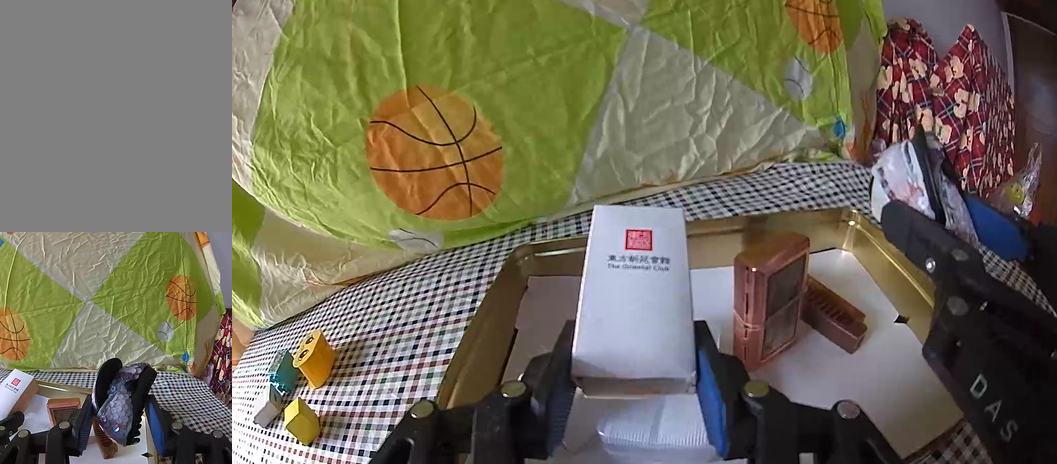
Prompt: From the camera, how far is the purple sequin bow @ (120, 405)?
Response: It's about 0.093 meters away.

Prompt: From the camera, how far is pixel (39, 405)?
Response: Pixel (39, 405) sits about 0.241 meters away.

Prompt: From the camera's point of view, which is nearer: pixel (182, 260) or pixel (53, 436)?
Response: Pixel (53, 436).

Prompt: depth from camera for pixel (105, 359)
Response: Estimated at 0.418 meters.

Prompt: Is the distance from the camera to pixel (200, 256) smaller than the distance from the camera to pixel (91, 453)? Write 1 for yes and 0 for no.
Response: 0

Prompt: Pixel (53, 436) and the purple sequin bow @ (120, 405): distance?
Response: Estimated: 0.051 meters.

